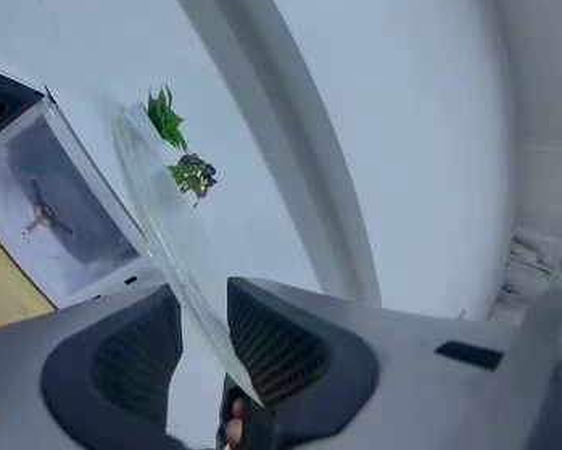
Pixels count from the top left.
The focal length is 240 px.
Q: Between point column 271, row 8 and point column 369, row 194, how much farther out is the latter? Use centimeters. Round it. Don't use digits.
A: Thirty-two centimetres
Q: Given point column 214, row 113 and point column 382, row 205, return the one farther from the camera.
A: Point column 382, row 205
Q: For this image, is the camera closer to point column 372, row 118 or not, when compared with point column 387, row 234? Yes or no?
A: Yes
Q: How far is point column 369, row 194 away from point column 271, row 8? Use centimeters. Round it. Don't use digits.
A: Sixty-one centimetres
